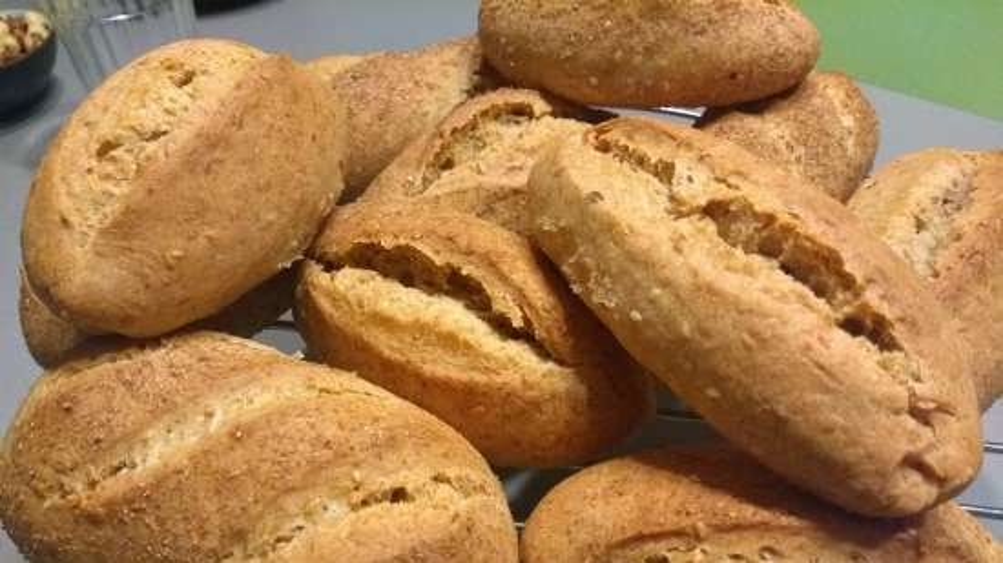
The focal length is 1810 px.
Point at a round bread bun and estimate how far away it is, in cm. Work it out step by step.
Pixel: (183, 186)
Edges: (37, 292), (321, 84)
Apparent span = √((321 - 37)² + (292 - 84)²) = 352 px
Actual span ≈ 9.4 cm
Distance = focal length · actual span / apparent span = 1810 · 9.4 / 352 = 48.3 cm
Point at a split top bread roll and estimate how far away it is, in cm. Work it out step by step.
Pixel: (765, 312)
Edges: (557, 144), (969, 480)
Apparent span = √((969 - 557)² + (480 - 144)²) = 532 px
Actual span ≈ 13.3 cm
Distance = focal length · actual span / apparent span = 1810 · 13.3 / 532 = 45.2 cm
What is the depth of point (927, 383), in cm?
44.4
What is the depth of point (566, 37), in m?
0.571
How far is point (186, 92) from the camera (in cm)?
49.3
